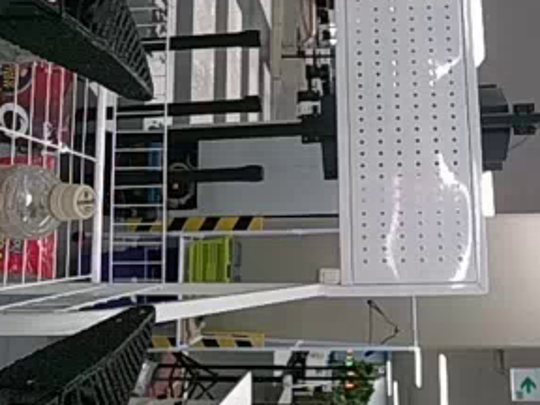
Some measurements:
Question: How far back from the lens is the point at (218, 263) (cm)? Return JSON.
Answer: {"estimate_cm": 192.9}

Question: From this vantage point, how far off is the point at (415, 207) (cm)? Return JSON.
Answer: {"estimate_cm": 51.9}

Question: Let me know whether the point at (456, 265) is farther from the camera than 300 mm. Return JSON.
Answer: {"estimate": true}

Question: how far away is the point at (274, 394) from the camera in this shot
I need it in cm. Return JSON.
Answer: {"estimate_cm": 366.5}

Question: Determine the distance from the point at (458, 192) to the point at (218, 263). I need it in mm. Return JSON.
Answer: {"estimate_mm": 1526}

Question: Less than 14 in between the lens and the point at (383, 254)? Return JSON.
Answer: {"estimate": false}

